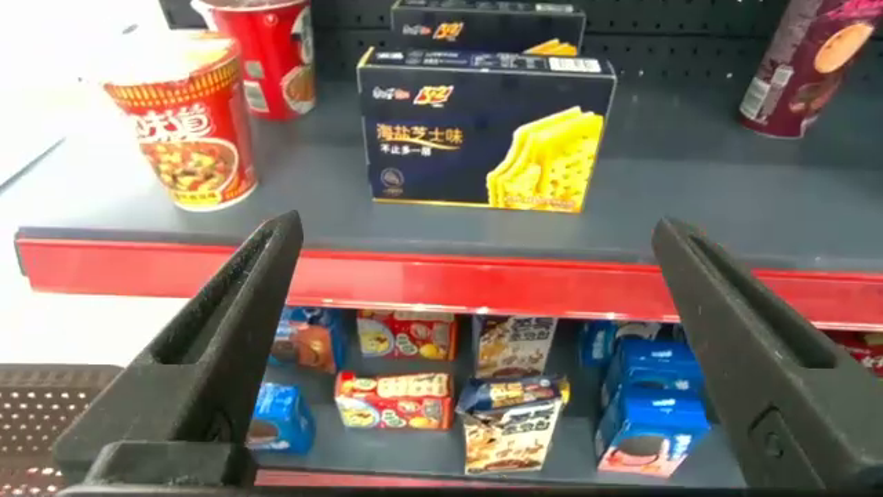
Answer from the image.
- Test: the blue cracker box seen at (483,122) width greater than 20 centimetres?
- No.
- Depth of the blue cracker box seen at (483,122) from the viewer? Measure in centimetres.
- About 27.1 centimetres.
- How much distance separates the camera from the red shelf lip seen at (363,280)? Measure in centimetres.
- About 28.4 centimetres.
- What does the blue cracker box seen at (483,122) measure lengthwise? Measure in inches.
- About 5.7 inches.
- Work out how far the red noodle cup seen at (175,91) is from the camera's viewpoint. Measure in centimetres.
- About 25.0 centimetres.
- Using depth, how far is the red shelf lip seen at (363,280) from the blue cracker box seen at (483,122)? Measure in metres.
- About 0.123 metres.
